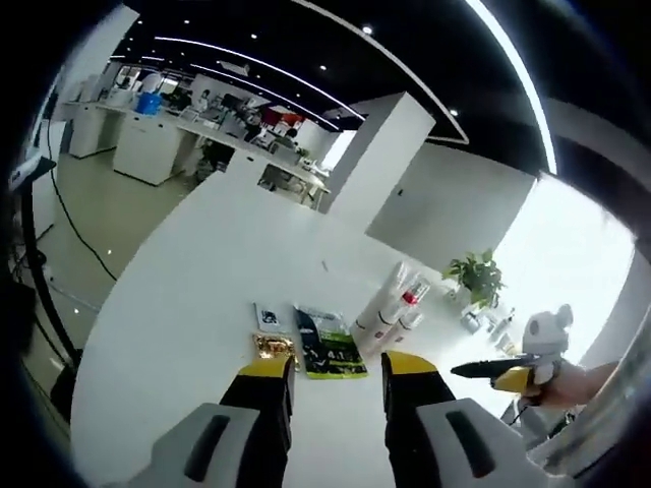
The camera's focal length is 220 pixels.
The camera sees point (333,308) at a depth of 1.5 ft.
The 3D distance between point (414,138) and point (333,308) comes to 9.7 ft.
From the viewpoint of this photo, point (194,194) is 1.7 ft away.
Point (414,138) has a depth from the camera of 8.3 ft.
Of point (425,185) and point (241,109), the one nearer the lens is point (425,185).
